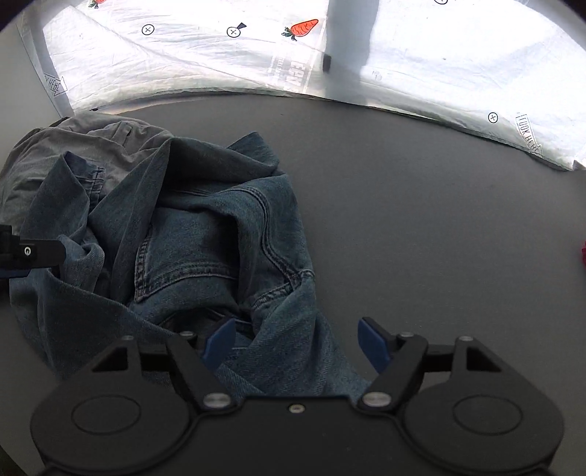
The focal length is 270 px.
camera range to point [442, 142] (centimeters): 44.3
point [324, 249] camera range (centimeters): 30.2
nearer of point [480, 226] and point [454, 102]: point [480, 226]
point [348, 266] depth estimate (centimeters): 29.1
